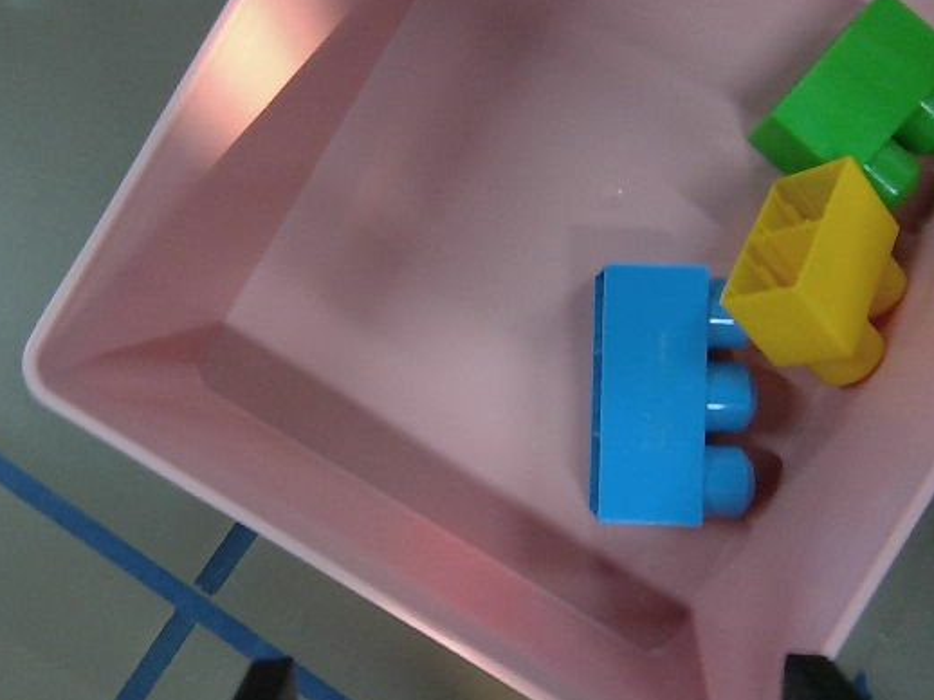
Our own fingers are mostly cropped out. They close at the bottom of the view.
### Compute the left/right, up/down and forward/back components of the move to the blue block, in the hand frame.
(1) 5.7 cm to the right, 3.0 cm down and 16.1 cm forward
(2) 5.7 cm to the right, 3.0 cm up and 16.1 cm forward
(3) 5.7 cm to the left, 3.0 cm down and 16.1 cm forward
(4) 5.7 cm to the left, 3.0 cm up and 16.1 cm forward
2

